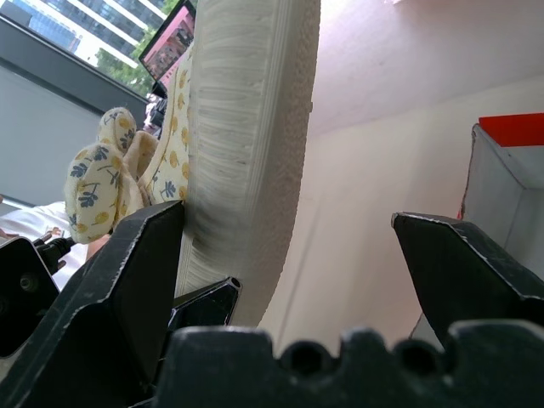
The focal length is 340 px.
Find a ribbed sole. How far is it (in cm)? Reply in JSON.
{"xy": [246, 128], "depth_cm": 8.9}
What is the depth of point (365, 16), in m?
0.384
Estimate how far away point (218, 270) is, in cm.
10.8
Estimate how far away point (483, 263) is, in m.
0.066
